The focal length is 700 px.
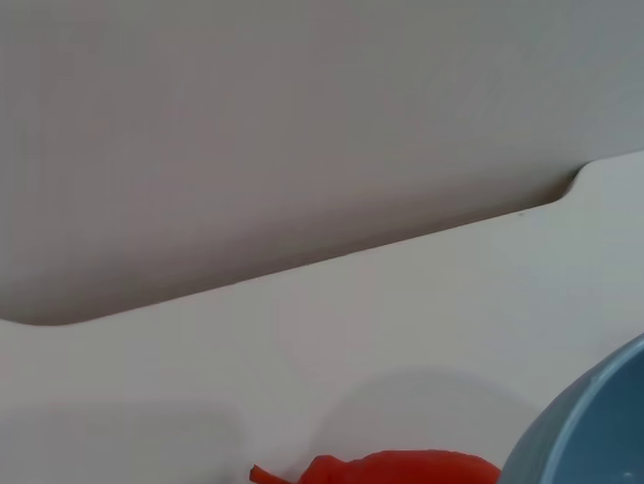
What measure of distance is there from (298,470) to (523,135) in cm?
23.4

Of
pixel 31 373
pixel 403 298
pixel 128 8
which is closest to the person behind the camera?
pixel 128 8

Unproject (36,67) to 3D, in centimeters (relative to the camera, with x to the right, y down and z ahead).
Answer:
(-9.5, -5.8, 23.4)

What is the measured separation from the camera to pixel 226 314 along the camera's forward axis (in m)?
0.33

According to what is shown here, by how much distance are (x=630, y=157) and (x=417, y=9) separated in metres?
0.26

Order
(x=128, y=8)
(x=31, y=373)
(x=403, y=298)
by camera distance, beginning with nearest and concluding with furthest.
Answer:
1. (x=128, y=8)
2. (x=31, y=373)
3. (x=403, y=298)

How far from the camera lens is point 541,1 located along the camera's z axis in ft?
1.08

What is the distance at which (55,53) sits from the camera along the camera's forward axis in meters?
0.23

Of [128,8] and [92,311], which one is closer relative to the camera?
[128,8]

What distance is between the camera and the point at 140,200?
304 millimetres

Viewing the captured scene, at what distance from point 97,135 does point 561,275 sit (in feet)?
0.87

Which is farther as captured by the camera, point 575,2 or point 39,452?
point 575,2

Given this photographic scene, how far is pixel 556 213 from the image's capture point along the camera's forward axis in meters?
0.44

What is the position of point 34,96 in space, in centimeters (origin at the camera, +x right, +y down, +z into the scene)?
(-9.9, -5.0, 24.2)

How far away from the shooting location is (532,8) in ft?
1.08

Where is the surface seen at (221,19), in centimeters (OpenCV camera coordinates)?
(-3.6, -8.0, 25.3)

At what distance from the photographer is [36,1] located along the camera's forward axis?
0.22 m

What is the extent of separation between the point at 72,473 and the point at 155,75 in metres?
0.15

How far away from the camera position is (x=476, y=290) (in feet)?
1.25

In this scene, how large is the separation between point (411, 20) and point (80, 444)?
0.719 feet

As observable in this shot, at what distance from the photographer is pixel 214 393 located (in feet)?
1.00

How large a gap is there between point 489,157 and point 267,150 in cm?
15.4

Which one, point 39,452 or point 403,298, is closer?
point 39,452
